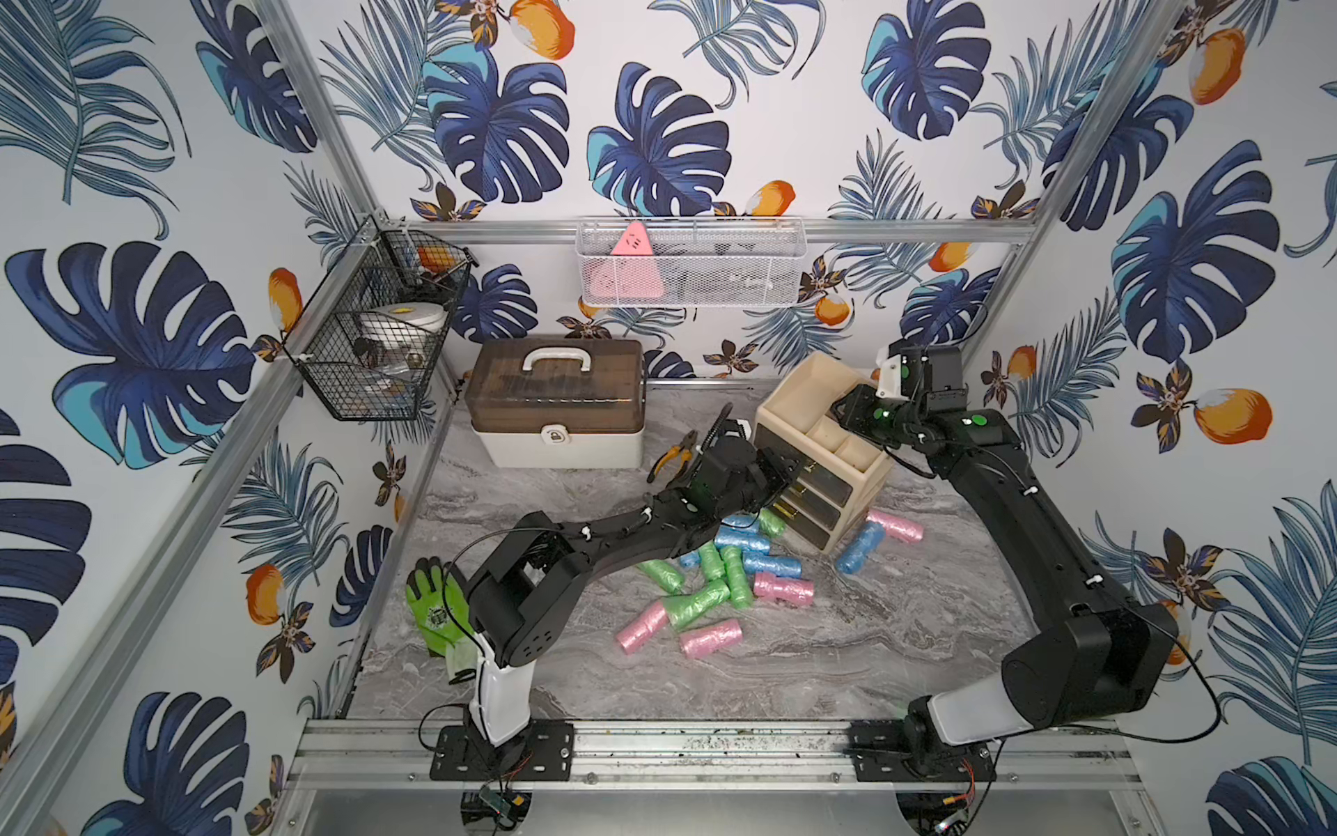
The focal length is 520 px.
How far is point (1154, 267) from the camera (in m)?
0.732
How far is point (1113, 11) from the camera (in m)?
0.720
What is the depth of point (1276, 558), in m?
0.570
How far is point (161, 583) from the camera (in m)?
0.516
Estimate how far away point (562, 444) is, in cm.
98.7
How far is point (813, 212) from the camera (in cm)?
95.3
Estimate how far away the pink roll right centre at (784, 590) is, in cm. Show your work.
True size ≈ 10.7 cm
Edges: (752, 584), (815, 596)
Apparent size = √((815 - 752)² + (596 - 584)²) = 64 px
Depth = focal length × true size / apparent size = 520 × 10.7 / 64 = 86.9 cm
